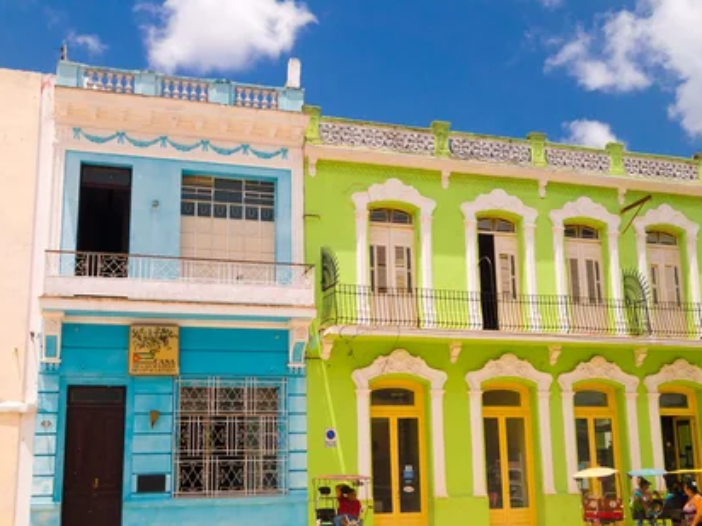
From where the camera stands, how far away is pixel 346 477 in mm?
13620

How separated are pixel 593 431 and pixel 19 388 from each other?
11988 mm

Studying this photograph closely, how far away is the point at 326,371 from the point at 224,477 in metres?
2.82

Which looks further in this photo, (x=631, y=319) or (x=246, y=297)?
(x=631, y=319)

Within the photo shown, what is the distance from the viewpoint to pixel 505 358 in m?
17.3

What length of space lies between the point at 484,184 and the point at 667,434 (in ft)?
23.5

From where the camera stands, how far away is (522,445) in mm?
17542

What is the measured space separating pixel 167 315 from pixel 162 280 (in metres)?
0.71

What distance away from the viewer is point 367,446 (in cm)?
1589

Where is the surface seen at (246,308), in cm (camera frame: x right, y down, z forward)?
(-196, 86, 1522)

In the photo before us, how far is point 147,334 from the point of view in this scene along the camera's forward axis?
14.9m

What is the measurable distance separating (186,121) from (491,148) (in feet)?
22.5

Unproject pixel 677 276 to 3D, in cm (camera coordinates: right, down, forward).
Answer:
(779, 33, 1970)

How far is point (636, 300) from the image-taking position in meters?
18.7

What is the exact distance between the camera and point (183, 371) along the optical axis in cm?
1498

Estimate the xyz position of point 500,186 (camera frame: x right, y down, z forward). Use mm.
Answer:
(3326, -1707, 18386)

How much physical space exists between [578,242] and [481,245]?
2464 millimetres

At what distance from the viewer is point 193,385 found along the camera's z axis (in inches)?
592

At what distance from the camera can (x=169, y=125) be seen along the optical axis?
16017 mm
